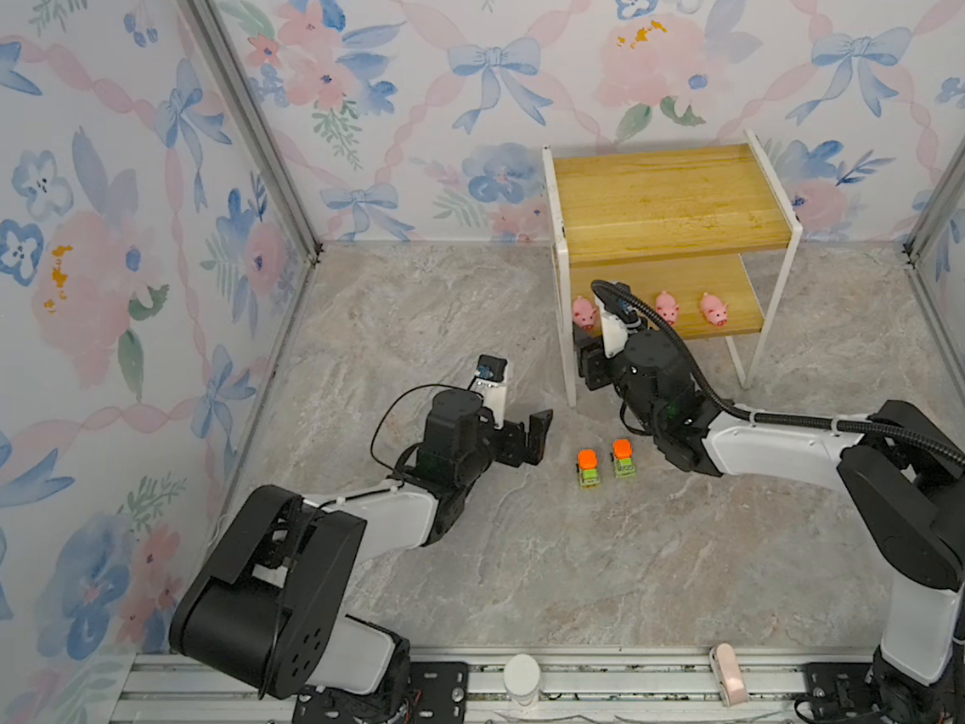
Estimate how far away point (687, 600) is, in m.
0.83
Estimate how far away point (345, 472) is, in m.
0.94
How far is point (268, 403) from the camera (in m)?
1.06
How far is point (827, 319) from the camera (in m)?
1.12
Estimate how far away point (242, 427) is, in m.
1.04
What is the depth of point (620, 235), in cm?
78.0
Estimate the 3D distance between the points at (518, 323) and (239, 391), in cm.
46.7
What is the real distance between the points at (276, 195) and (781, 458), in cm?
96.3
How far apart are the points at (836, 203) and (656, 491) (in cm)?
64.5
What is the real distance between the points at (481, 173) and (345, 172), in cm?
24.2
